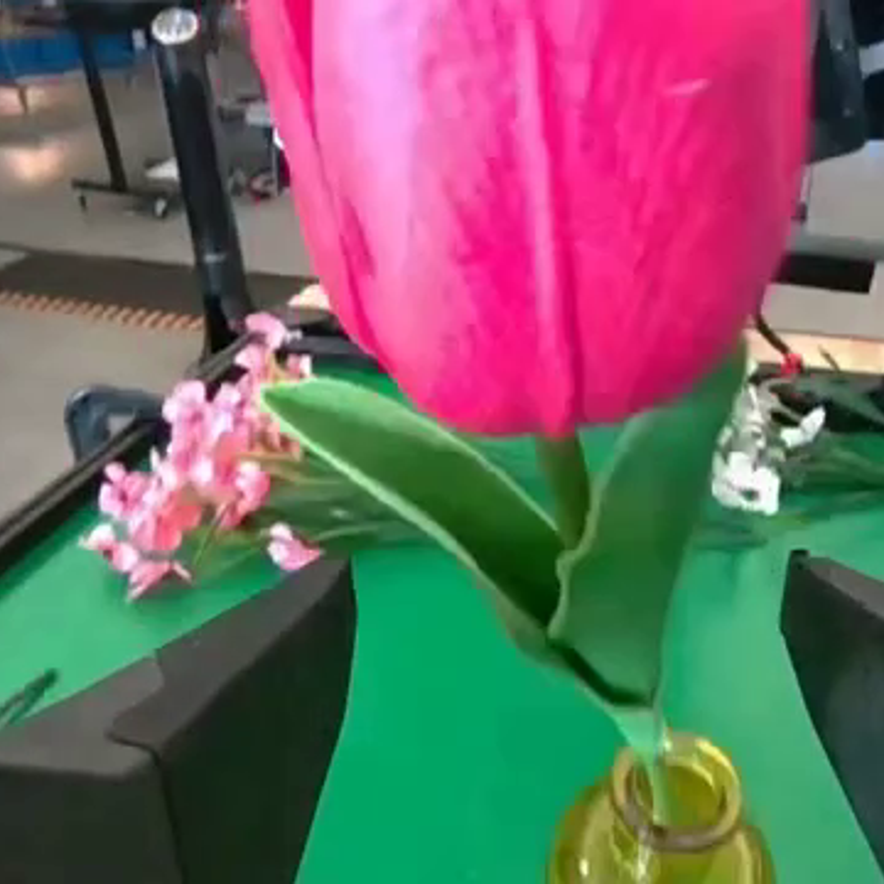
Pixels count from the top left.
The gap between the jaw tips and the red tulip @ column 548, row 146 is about 0.06 meters.
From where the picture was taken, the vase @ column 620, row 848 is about 0.20 meters away.
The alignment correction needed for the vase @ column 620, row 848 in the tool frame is 0.02 meters to the right and 0.11 meters down.
